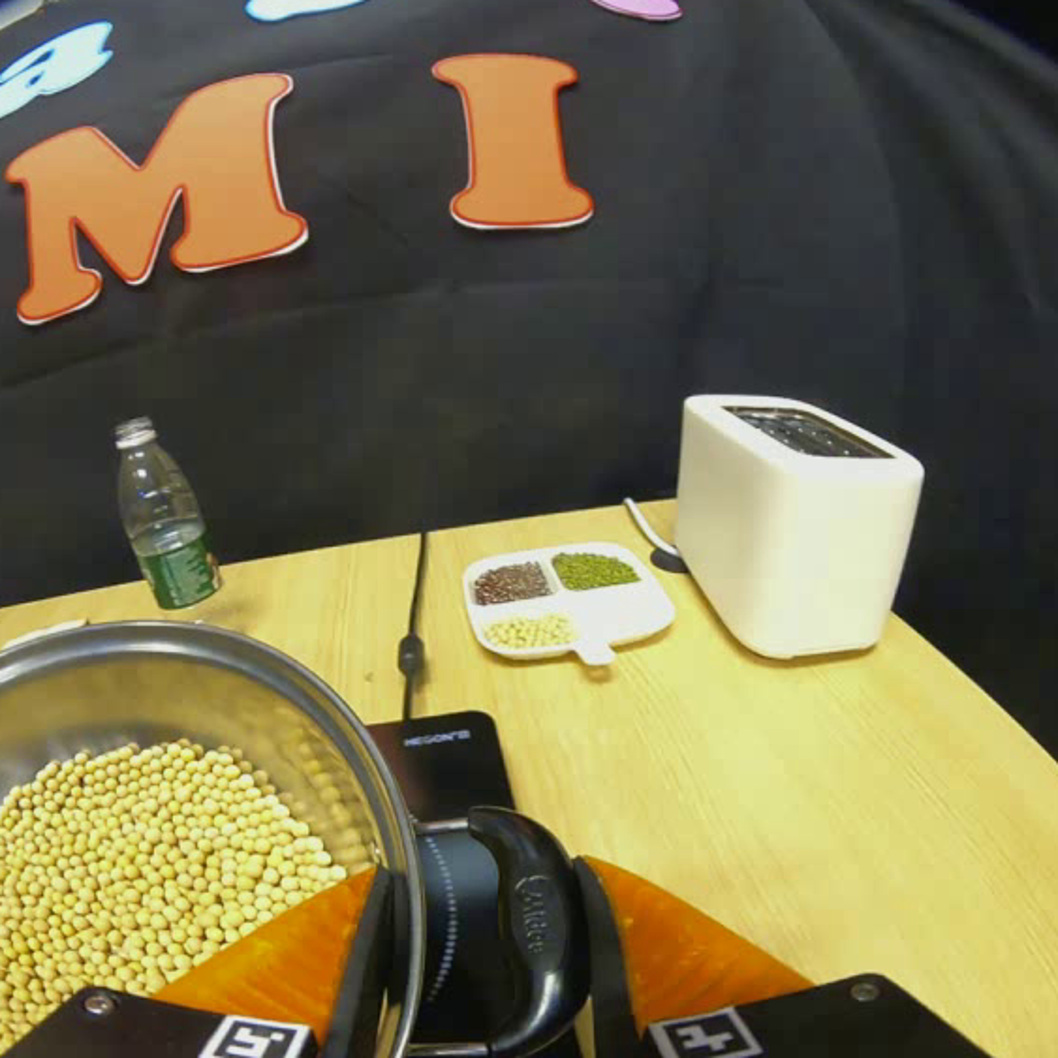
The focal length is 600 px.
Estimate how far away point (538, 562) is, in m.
0.54
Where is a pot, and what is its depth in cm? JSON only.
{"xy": [104, 684], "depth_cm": 23.5}
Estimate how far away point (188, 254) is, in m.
0.49
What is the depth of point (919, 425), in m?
0.65
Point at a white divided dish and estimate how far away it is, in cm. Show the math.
Location: (613, 615)
Endpoints: (470, 620), (664, 594)
Size in the image = √((664 − 470)² + (620 − 594)²) = 196 px
Physical size ≈ 15.7 cm
Distance from the camera = focal length × physical size ÷ size in the image = 600 × 15.7 ÷ 196 = 48.1 cm
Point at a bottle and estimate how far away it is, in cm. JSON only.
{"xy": [155, 493], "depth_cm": 41.0}
